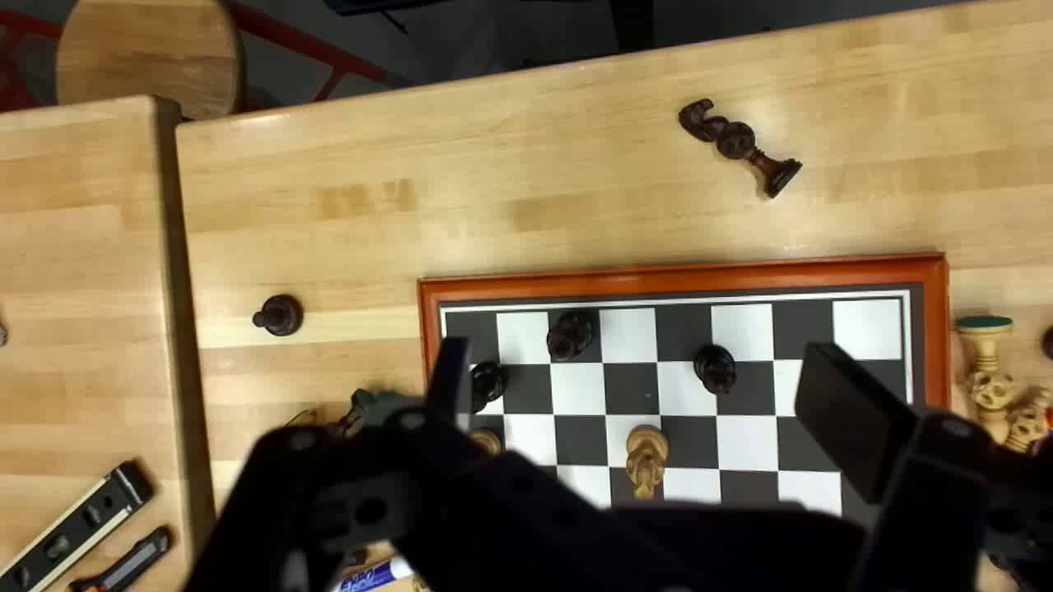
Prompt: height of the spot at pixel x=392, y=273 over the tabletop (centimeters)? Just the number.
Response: 0.0

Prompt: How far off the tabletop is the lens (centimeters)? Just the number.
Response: 46.3

